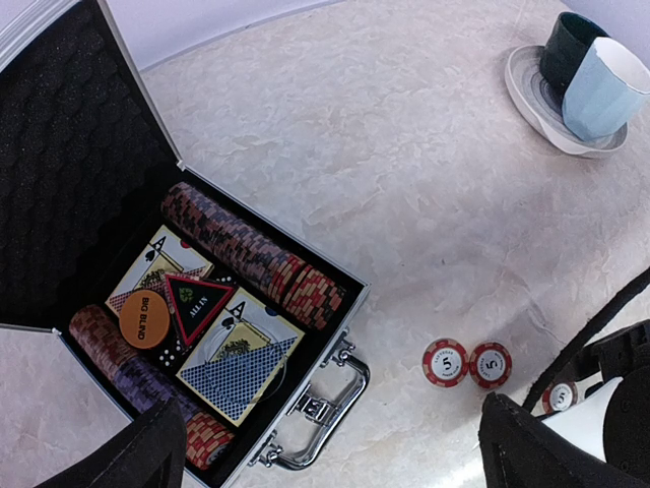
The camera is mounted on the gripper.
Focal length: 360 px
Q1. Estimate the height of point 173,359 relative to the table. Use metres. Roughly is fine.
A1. 0.02

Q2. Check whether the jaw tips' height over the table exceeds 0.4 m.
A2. nope

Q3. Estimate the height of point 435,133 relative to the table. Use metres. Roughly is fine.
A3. 0.00

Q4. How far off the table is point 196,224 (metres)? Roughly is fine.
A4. 0.04

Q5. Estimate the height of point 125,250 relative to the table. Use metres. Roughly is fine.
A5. 0.03

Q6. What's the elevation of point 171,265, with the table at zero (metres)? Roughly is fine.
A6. 0.03

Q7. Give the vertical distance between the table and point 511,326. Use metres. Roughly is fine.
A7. 0.00

